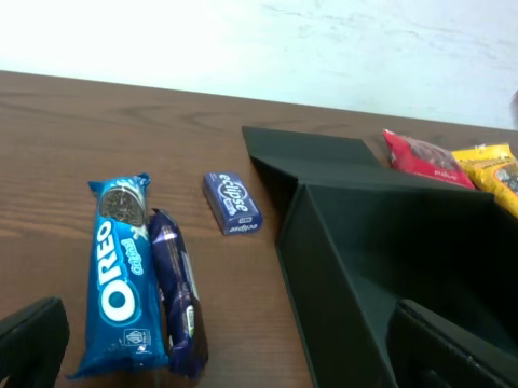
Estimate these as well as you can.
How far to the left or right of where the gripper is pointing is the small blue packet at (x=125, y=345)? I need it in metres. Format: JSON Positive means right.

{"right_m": -0.059}

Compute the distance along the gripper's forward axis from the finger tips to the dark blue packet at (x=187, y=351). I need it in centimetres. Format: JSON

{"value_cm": 8.2}

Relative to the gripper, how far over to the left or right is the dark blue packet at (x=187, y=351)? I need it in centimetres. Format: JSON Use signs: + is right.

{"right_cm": -2.3}

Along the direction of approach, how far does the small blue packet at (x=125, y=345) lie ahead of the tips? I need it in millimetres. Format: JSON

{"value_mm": 78}

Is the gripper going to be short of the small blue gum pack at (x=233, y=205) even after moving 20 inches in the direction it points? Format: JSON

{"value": false}

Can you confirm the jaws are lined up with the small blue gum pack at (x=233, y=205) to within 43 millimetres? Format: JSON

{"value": false}

